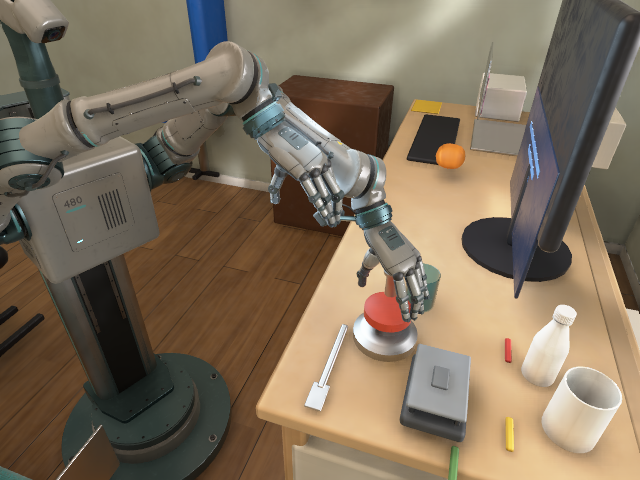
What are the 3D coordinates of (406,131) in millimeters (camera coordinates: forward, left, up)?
(1759, -343, 430)

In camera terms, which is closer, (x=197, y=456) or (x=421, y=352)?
(x=421, y=352)

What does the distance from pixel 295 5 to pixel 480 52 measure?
0.930 meters

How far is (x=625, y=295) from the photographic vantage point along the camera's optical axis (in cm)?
209.9

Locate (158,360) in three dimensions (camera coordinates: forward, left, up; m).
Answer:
(1.556, 0.566, -0.423)

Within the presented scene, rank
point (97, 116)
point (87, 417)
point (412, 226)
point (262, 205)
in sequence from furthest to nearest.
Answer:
point (262, 205), point (87, 417), point (412, 226), point (97, 116)

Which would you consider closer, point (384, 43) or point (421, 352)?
point (421, 352)

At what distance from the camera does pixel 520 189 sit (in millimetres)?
1079

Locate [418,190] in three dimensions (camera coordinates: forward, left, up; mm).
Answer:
(1363, -303, 152)

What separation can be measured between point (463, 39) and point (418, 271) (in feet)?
5.634

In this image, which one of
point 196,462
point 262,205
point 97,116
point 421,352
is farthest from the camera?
point 262,205

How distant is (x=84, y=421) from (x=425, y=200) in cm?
132.6

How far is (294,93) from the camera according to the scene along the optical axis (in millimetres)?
2137

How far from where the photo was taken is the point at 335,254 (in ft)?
3.579

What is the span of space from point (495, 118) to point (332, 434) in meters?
1.603

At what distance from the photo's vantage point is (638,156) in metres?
2.090

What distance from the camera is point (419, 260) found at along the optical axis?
2.469ft

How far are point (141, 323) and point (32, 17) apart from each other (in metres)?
0.930

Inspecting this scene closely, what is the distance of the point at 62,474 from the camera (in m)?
1.077

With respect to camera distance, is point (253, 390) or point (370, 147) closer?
point (253, 390)

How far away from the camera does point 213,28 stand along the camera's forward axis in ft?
7.450

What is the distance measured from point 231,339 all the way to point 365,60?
1508mm

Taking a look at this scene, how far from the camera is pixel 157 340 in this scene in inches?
72.22
